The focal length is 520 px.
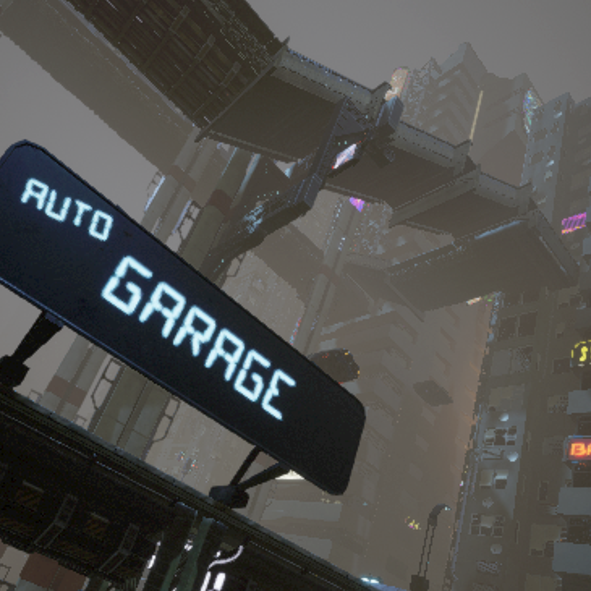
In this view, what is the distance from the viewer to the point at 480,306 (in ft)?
207

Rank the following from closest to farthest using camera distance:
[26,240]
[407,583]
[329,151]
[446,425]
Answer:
[26,240], [329,151], [407,583], [446,425]

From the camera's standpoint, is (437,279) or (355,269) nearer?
(437,279)

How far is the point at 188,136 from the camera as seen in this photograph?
134 feet

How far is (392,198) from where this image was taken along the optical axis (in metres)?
34.6

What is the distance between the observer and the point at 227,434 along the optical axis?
66.7 m

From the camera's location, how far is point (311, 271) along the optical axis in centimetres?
5024

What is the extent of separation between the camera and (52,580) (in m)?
16.2

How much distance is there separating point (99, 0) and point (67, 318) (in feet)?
58.4

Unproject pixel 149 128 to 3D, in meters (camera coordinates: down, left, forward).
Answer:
(-12.75, 11.67, 42.17)

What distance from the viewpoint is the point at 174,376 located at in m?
7.69

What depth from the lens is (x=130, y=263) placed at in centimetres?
772

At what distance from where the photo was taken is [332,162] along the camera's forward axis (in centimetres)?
2251

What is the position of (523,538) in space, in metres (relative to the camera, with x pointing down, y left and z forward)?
(14.59, -13.47, 30.92)

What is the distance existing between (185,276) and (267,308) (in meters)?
69.8

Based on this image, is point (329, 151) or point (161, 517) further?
point (329, 151)

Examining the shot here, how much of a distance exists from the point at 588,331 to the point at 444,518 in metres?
24.6

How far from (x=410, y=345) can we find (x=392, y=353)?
8.02 ft

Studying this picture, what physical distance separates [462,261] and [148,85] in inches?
1046

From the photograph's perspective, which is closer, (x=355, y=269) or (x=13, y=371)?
(x=13, y=371)

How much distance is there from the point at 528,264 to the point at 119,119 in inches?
1268

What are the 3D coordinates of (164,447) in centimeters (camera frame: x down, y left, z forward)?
(2261, 1957, 7260)

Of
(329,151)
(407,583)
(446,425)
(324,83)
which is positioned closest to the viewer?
(329,151)
